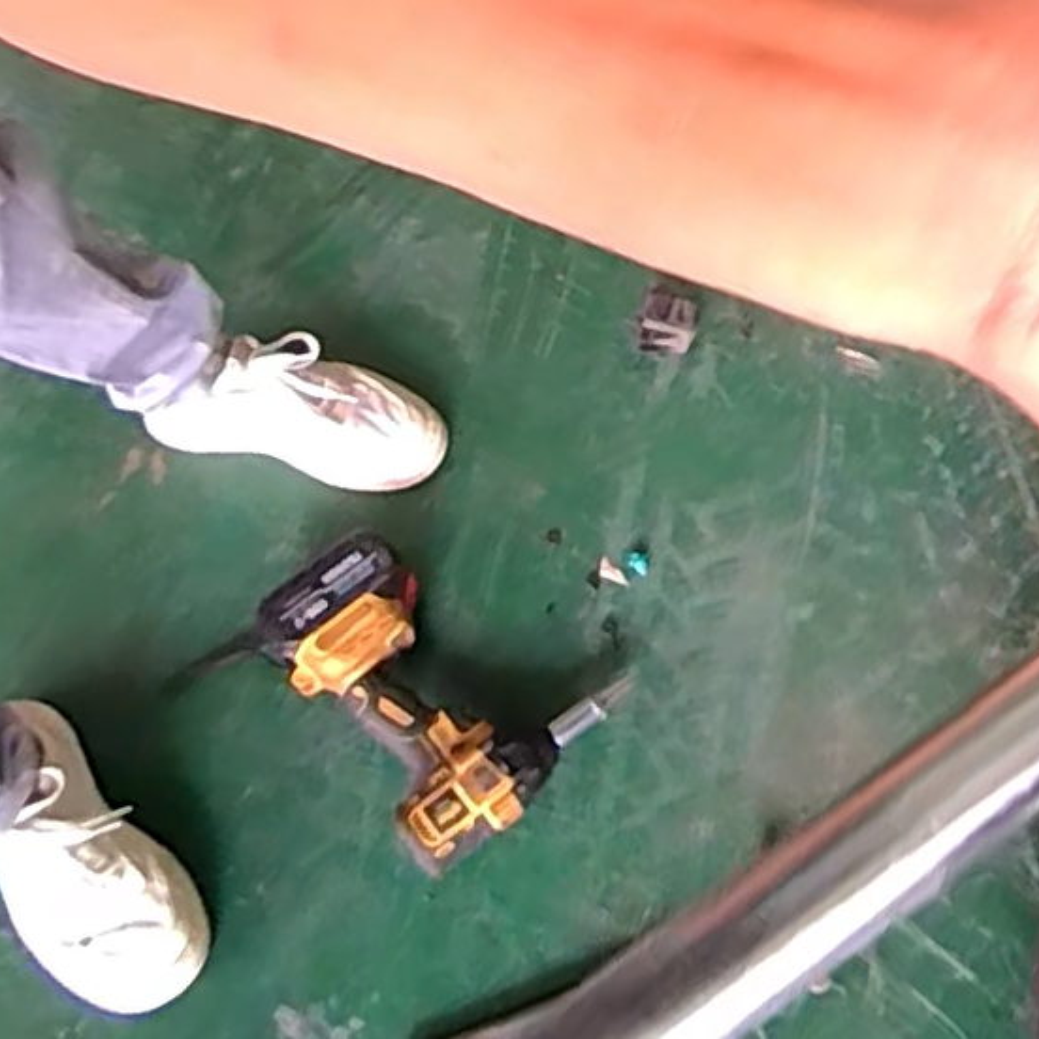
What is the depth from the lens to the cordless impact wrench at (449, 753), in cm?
85.5
